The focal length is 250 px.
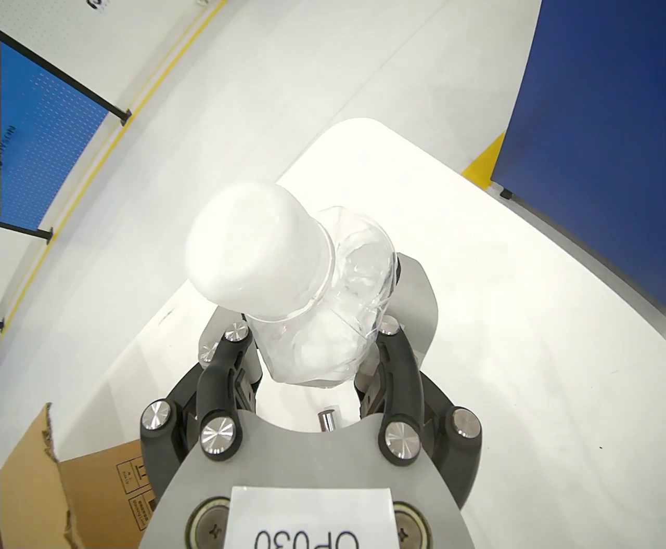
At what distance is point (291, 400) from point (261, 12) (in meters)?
2.348

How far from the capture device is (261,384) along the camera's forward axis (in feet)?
0.831

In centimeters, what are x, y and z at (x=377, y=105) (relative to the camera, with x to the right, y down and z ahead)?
(24.9, -69.9, 105.8)

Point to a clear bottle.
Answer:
[359, 270]

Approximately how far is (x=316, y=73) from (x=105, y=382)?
150.5cm

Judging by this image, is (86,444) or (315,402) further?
(86,444)

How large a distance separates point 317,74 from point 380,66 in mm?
335

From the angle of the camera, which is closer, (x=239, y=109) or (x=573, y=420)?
(x=573, y=420)

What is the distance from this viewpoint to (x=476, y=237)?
0.663 feet

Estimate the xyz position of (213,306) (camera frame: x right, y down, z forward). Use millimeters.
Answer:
(-131, 50, 304)

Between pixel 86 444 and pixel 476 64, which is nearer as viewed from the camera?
pixel 86 444

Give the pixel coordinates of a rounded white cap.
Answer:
[259, 245]

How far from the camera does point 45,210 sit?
2.193 m

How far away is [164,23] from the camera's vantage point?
180.4cm

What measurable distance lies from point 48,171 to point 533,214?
336.9cm

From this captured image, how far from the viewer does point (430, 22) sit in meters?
1.037

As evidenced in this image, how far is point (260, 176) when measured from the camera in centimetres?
125.0

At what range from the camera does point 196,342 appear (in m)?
0.302

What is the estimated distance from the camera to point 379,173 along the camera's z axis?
253 millimetres
